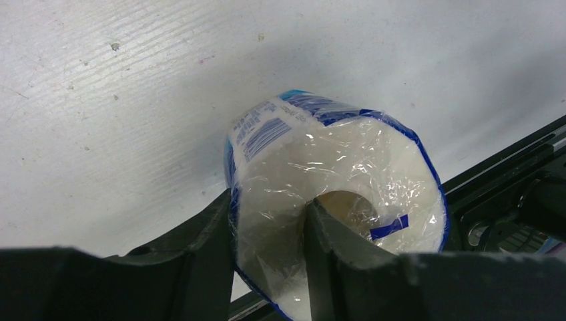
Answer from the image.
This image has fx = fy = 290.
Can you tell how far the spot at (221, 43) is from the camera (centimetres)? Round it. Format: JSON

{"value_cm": 20}

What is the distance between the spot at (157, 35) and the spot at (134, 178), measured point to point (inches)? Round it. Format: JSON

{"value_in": 4}

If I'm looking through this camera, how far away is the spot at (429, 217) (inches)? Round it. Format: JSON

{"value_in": 5}

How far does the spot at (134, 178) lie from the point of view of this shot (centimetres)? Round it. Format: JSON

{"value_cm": 21}

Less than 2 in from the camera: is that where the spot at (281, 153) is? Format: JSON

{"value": false}

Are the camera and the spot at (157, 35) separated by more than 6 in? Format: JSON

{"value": true}

